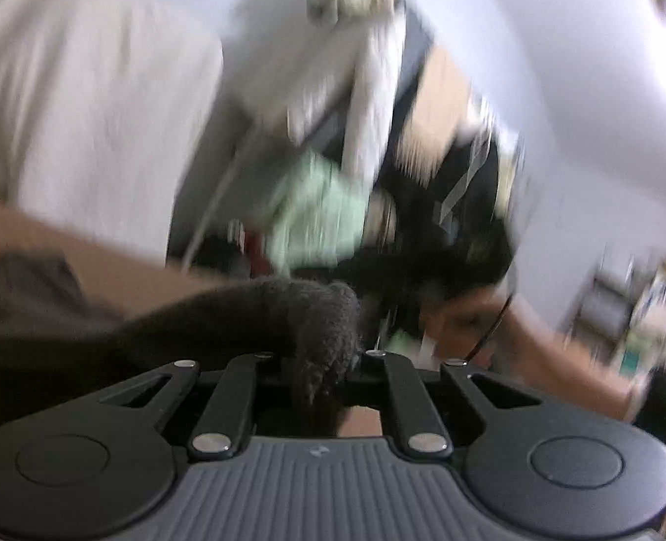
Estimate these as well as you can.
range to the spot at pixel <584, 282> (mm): 2950
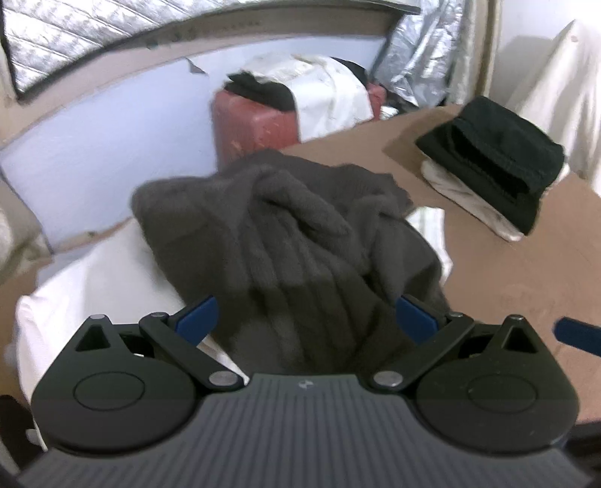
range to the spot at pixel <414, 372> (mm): 62
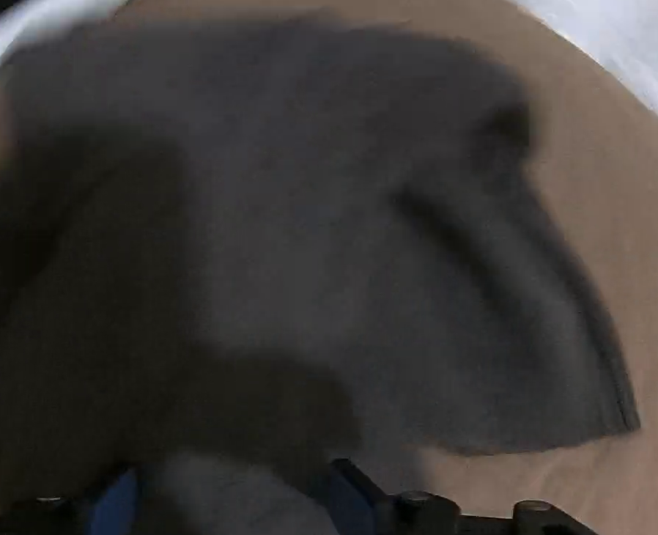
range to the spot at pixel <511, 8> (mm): 464
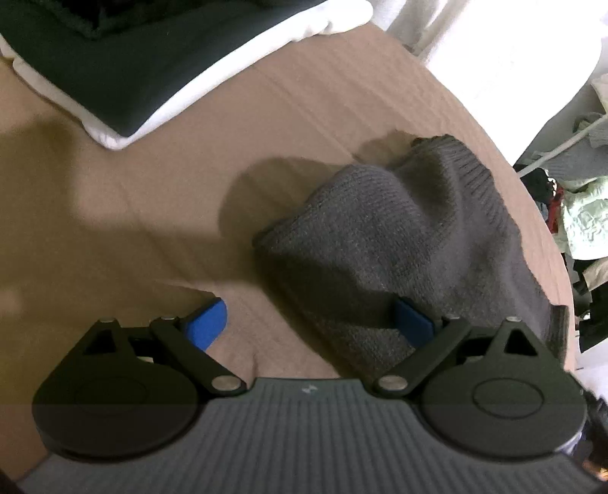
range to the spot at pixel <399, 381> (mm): 61
